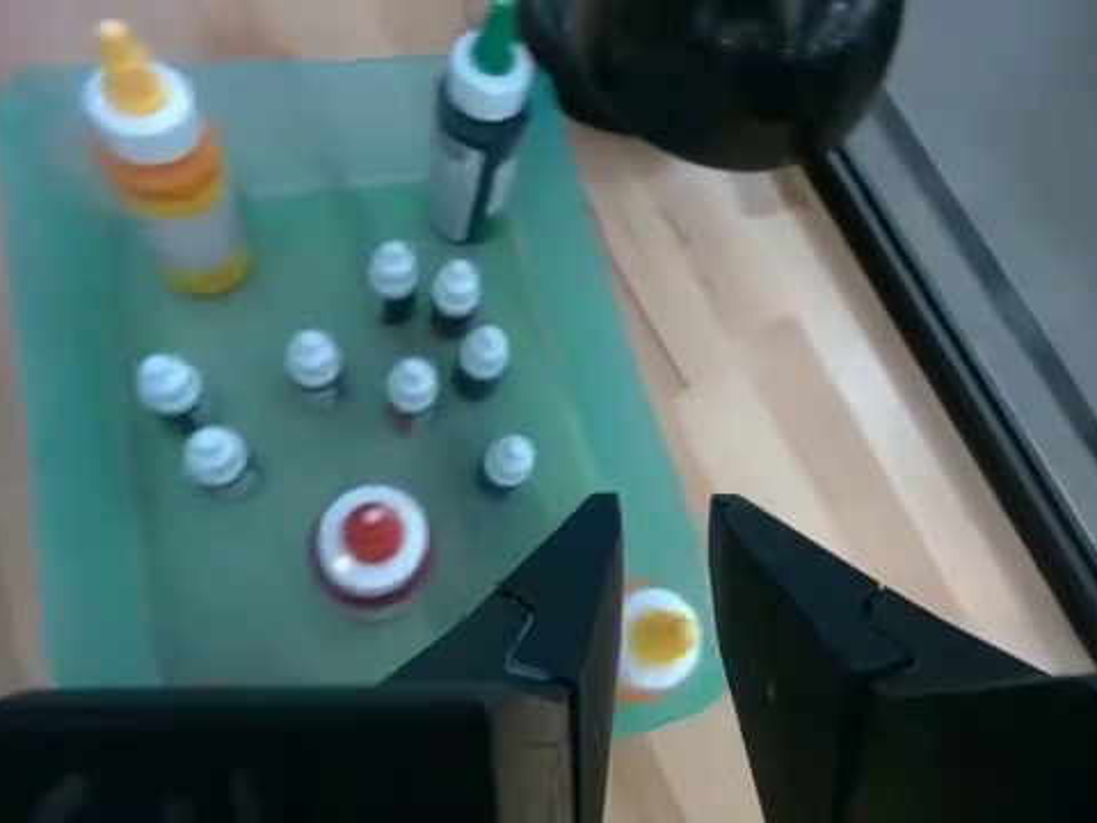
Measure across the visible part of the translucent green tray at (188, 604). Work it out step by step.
Actual size ~ 21.0 cm
Edge pixels: (30, 434), (635, 369)
Apparent size = sqrt((635 - 30)**2 + (434 - 369)**2) = 608 px
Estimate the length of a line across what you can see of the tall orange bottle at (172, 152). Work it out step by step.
Actual size ~ 3.2 cm
Edge pixels: (114, 182), (212, 133)
Apparent size = sqrt((212 - 114)**2 + (182 - 133)**2) = 110 px
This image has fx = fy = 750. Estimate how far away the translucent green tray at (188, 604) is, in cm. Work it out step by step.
Distance from the camera = focal length * actual size / apparent size = 750 * 21.0 / 608 = 25.9 cm
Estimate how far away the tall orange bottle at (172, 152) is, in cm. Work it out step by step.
Distance from the camera = focal length * actual size / apparent size = 750 * 3.2 / 110 = 21.8 cm
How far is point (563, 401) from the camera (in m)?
0.323
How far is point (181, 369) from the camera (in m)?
0.245
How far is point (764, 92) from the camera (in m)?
0.253
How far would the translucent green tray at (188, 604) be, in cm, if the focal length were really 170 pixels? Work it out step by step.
Distance from the camera = focal length * actual size / apparent size = 170 * 21.0 / 608 = 5.9 cm
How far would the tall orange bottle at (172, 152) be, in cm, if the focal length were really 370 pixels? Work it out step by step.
Distance from the camera = focal length * actual size / apparent size = 370 * 3.2 / 110 = 10.8 cm
